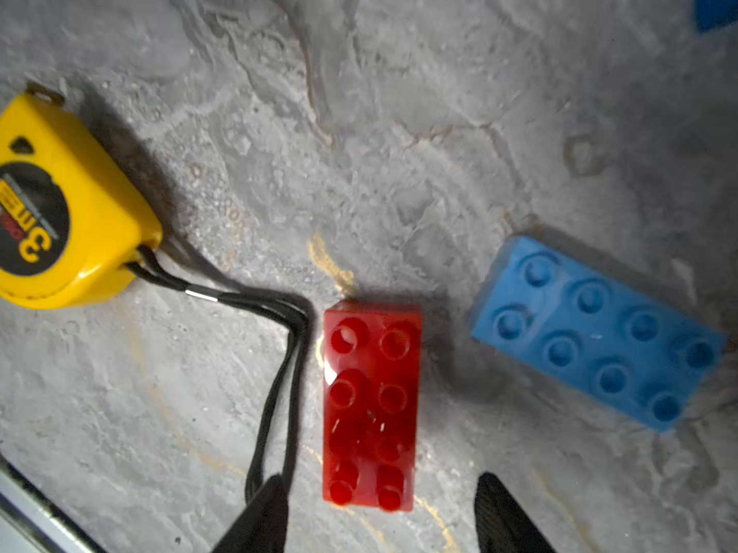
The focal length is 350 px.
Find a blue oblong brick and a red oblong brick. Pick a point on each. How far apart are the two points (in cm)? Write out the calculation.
Blue oblong brick: at (593, 329), depth ≈ 10.2 cm
Red oblong brick: at (370, 405), depth ≈ 11.4 cm
Difference across the image ≈ 7.1 cm
Depth difference = 11.4 − 10.2 = 1.2 cm
Total distance = √(difference across the image² + depth difference²) = √(7.1² + 1.2²) = 7.2 cm
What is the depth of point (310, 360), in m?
0.14
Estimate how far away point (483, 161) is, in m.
0.12
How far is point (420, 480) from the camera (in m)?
0.14
